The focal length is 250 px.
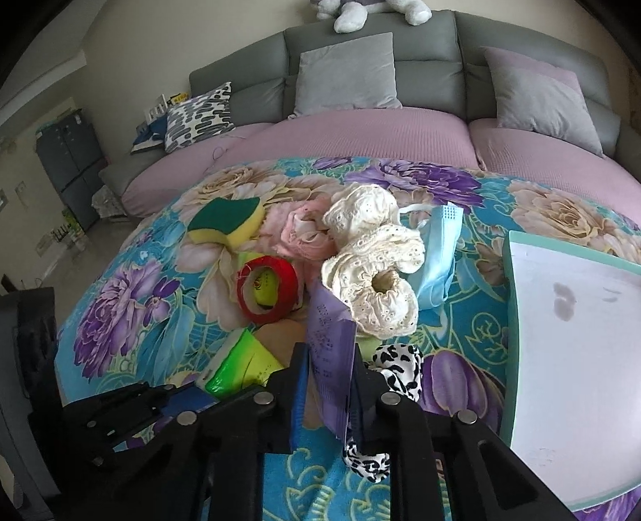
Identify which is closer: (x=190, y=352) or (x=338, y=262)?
(x=338, y=262)

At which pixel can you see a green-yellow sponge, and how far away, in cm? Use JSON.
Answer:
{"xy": [224, 223], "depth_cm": 30.1}

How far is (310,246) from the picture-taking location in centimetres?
19.5

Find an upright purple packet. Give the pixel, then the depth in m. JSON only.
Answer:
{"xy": [328, 334], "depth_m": 0.102}

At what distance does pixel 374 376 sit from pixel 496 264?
0.194 meters

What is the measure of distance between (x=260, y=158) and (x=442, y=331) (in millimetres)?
553

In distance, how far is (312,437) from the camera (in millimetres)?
139

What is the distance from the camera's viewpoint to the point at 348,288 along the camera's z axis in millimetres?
166

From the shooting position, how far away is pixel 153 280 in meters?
0.307

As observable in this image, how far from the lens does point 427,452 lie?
0.047m

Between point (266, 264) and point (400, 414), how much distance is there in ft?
0.514

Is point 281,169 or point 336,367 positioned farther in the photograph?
point 281,169

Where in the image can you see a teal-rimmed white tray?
(585, 363)

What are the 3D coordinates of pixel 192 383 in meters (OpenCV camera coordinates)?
(-0.082, 0.076, 0.132)

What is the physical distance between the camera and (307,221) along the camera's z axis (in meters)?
0.207

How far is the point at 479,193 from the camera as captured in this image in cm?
29.0

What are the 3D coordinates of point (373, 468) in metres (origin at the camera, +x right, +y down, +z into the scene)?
(0.027, 0.104, 0.094)

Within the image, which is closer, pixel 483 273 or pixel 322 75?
pixel 483 273

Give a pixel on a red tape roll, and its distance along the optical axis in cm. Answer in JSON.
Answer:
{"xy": [267, 293], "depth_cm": 21.5}

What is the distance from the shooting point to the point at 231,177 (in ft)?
1.626

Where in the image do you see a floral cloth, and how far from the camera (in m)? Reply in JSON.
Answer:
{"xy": [126, 302], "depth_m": 0.286}

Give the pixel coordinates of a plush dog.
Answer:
[372, 6]

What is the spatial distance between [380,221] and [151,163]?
58.01 inches
